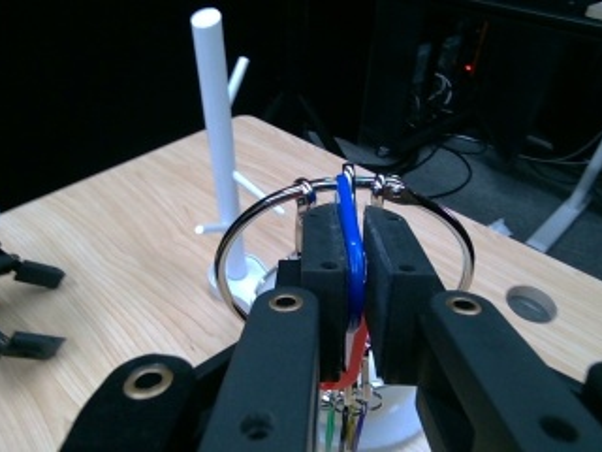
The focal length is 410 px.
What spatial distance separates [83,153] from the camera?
108.4 cm

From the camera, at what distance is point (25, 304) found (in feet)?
1.368

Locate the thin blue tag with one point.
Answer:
(350,234)

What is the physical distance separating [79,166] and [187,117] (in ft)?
1.136

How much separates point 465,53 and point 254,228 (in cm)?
178.6

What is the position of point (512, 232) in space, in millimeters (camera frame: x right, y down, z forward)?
(788, 25, 1486)

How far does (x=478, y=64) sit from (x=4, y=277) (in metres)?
2.002

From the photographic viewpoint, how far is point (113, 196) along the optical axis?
1.818 feet

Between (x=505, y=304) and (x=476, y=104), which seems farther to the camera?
(x=476, y=104)

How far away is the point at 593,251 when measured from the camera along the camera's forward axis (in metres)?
1.428

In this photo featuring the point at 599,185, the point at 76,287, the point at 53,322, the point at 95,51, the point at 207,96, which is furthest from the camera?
the point at 599,185

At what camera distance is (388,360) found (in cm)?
8.1

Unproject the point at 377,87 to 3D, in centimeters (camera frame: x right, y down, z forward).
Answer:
(30.0, -54.2, 158.9)

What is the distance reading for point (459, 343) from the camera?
0.062 meters

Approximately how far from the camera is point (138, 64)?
1.093 m

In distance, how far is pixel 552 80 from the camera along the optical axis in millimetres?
1362

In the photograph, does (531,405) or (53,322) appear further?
(53,322)

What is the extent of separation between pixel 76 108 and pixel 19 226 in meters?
0.628
